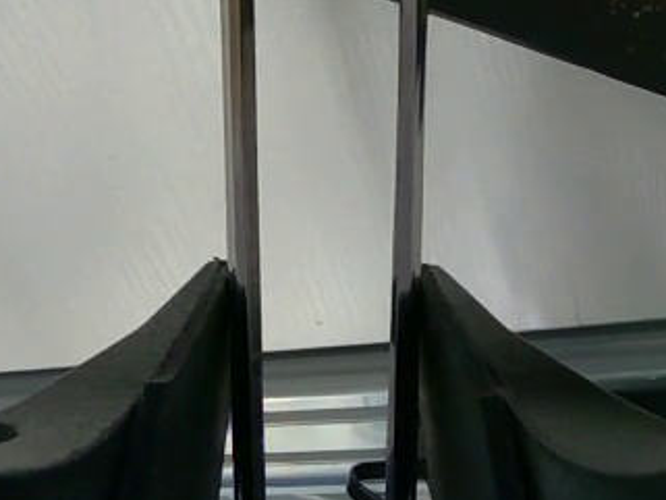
| depth of the spot at column 391, row 198 (inches) | 10.9 |
| sensor-to-spot at column 528, row 73 distance (inches) | 9.3 |
| closest between the spot at column 611, row 432 and the spot at column 588, row 212 | spot at column 611, row 432 |
| point-to-point distance the spot at column 611, row 432–the spot at column 216, row 426 (inches) | 2.5 |
| depth of the spot at column 501, row 67 (inches) | 9.3 |
| the spot at column 517, row 115 vs the spot at column 216, row 426 closest | spot at column 216, row 426 |
